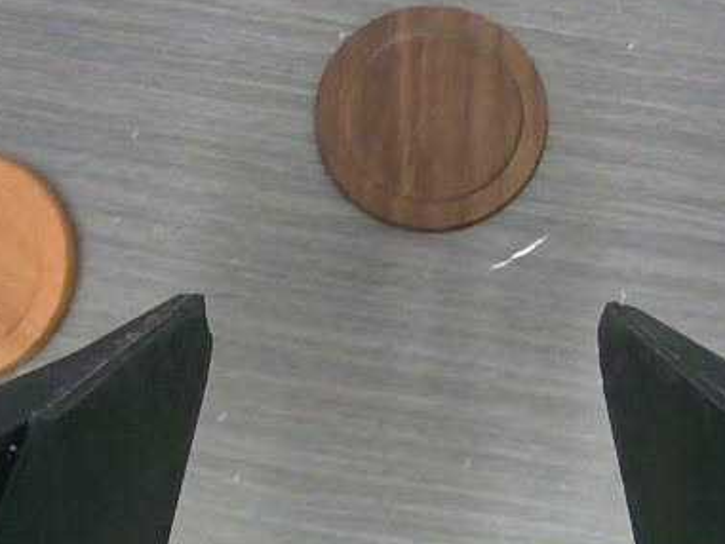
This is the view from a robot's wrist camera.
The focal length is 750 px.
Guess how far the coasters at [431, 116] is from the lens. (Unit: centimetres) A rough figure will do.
That's 28 centimetres.

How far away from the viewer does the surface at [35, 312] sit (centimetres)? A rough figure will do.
I'd say 29 centimetres.

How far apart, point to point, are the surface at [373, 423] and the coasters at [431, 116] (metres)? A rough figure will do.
Somewhere around 0.12 metres.

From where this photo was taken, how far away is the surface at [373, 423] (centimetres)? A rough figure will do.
28 centimetres from the camera.

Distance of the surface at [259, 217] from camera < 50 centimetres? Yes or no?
yes

